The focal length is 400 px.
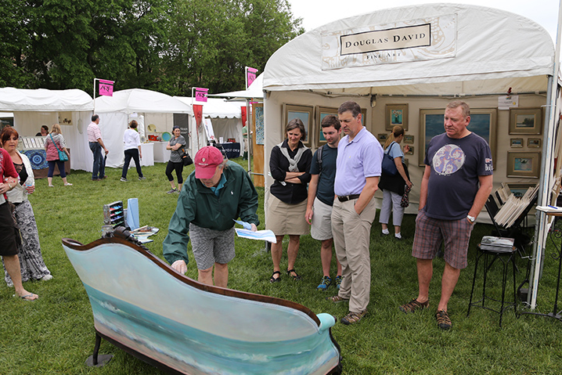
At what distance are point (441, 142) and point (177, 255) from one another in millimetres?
2455

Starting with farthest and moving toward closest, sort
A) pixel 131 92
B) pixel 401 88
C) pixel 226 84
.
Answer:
1. pixel 226 84
2. pixel 131 92
3. pixel 401 88

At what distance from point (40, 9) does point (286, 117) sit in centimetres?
1959

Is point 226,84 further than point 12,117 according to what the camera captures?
Yes

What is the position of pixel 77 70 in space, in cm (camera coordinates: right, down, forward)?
(-1043, -599, 2098)

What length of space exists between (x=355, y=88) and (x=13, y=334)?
232 inches

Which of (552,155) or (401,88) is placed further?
(401,88)

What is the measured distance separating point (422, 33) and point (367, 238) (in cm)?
204

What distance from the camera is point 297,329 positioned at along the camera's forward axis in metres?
2.02

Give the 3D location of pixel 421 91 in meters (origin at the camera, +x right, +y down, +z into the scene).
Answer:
(2.50, -1.69, 7.05)

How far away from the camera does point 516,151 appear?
6.35m

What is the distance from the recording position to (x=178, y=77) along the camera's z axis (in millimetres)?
29653

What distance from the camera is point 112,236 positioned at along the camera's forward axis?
253 centimetres

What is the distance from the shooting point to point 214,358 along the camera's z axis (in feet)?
7.24

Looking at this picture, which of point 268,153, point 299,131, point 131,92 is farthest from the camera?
point 131,92

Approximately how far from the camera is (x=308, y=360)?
7.09ft

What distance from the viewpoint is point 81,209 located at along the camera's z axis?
8505 millimetres

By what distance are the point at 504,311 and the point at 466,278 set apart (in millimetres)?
923

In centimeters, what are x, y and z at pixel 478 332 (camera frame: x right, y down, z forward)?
(174, 128, 345)

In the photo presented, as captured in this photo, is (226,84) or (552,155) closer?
(552,155)

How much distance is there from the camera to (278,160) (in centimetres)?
451

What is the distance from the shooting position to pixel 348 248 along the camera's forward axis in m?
3.66

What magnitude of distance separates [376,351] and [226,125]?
1929 centimetres
